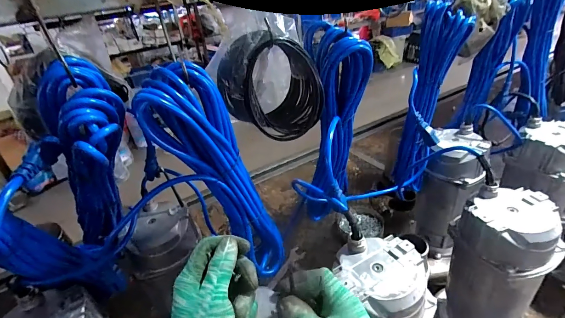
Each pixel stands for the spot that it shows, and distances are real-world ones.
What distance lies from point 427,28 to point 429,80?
0.089 metres

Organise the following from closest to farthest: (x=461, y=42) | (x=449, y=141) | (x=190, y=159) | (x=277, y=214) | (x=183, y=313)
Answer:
(x=183, y=313)
(x=190, y=159)
(x=461, y=42)
(x=449, y=141)
(x=277, y=214)

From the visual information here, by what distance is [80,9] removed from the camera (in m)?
0.306

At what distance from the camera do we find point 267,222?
466 millimetres

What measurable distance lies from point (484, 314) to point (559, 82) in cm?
70.3

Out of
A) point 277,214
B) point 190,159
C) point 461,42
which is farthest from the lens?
point 277,214

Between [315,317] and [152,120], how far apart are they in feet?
0.903

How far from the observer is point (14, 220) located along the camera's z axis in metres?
0.314

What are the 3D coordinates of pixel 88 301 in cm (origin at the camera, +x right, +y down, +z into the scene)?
(-26.4, 19.4, 41.0)

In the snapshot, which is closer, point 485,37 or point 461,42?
point 461,42

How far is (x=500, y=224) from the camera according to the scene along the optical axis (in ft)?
1.422

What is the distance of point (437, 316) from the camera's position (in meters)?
0.621

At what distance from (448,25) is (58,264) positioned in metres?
0.668

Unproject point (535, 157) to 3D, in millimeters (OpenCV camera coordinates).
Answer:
(518, -3, 617)

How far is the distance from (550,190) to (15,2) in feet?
2.957

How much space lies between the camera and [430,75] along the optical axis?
544 mm

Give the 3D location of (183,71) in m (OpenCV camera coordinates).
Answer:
(-0.099, -0.088, 0.303)

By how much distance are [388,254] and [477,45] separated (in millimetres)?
460

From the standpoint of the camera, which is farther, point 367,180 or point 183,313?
point 367,180

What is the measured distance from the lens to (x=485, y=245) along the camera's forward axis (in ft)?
1.468

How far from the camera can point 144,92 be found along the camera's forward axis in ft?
0.968

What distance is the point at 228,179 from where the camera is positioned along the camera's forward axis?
1.294 feet

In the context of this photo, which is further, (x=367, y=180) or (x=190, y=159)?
(x=367, y=180)
